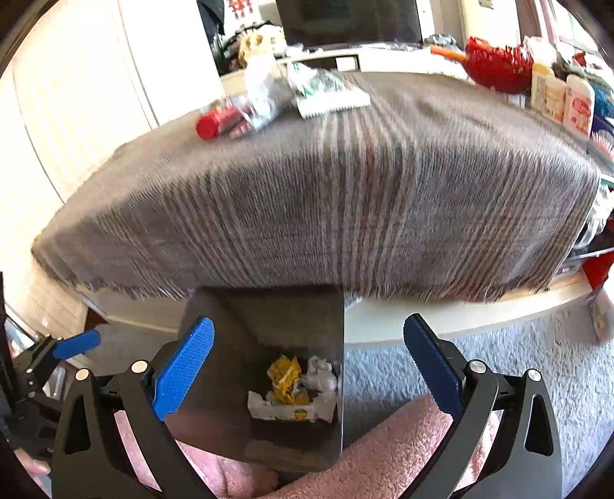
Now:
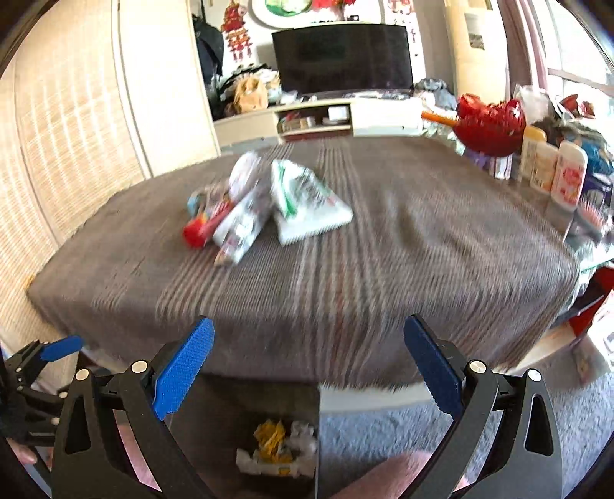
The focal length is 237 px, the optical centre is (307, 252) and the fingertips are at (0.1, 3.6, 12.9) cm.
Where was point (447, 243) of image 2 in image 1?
[468, 119]
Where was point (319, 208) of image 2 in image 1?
[337, 92]
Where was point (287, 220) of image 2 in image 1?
[306, 96]
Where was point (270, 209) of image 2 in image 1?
[287, 98]
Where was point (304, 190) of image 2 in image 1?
[320, 82]
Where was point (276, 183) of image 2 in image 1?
[292, 74]
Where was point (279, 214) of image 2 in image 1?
[297, 96]
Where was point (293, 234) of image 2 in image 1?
[312, 108]
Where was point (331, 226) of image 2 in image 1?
[350, 106]
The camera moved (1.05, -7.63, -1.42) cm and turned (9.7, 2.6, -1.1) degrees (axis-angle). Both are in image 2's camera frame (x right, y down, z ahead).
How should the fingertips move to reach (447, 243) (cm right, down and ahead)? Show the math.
Same point in image 1: (468, 119)
Lens distortion: too large to triangulate
Depth ≈ 17.9 cm
Right of the camera ≈ 12.2 cm
Down from the camera ≈ -0.8 cm
From the fingertips = (right, down, depth) - fingertips = (12.2, -0.8, 17.9) - (0.1, 3.6, 12.9) = (12.1, -4.4, 5.0) cm
Would the fingertips close on that exact spot? no
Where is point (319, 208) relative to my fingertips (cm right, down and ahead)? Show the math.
Same point in image 1: (337, 92)
Lens distortion: too large to triangulate
Depth ≈ 22.5 cm
Right of the camera = (x - centre x) × depth / focal length = (319 - 307) × 22.5 / 237 = 1.1 cm
Down from the camera = (y - centre y) × depth / focal length = (208 - 252) × 22.5 / 237 = -4.2 cm
From the fingertips = (right, down, depth) - fingertips = (1.1, -4.2, 22.5) - (0.1, 3.6, 12.9) = (1.0, -7.8, 9.6) cm
Would the fingertips close on that exact spot? no
